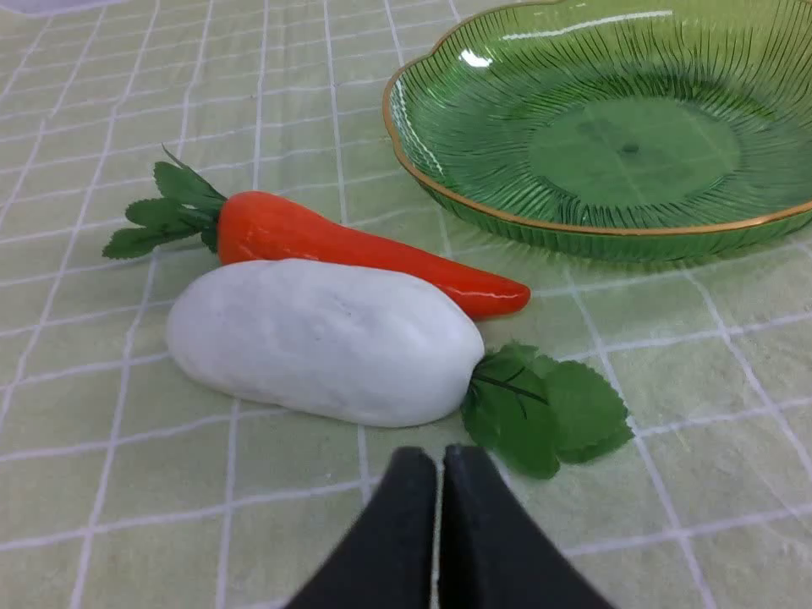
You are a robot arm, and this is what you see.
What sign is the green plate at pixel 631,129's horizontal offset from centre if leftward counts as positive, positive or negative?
negative
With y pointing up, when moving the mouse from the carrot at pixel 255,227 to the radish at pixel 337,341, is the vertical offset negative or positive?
negative
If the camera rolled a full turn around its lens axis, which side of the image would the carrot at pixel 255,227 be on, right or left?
left
